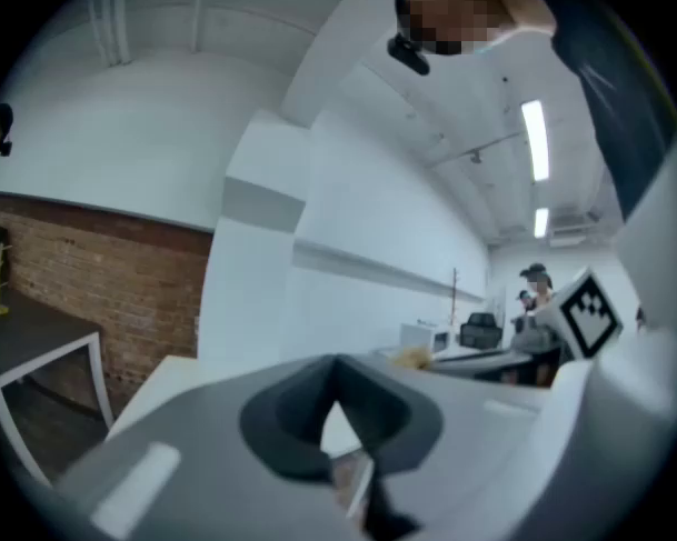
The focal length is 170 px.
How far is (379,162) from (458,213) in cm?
218.9

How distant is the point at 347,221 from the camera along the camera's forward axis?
114.6 cm

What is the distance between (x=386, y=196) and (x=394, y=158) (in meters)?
0.62

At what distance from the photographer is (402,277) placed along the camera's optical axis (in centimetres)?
168.9

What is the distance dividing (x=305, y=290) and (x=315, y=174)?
0.79m

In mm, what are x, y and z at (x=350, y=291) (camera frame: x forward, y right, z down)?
(1298, 96, 165)

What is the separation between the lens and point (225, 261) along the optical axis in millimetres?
698

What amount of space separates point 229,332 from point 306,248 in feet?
2.27

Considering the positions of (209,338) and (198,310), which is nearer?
(209,338)

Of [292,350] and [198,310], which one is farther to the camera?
[292,350]

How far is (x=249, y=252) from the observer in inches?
29.98

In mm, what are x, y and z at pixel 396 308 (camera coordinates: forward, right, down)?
(1599, 574, 375)

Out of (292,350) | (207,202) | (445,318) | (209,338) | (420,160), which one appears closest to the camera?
(209,338)

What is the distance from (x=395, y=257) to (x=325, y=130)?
3.991ft

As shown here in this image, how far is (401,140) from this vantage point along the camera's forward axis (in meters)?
1.77

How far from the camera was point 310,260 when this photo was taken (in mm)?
1128

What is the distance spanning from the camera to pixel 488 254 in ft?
13.57

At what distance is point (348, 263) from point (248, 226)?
0.78 meters

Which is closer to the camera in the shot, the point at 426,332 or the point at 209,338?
the point at 209,338

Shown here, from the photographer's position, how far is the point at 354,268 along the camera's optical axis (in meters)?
1.33

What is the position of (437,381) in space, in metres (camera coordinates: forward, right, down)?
(0.064, 0.047, 0.052)

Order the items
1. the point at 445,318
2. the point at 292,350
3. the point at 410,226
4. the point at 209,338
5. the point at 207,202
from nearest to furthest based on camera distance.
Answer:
1. the point at 209,338
2. the point at 207,202
3. the point at 292,350
4. the point at 410,226
5. the point at 445,318

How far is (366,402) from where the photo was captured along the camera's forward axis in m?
0.07
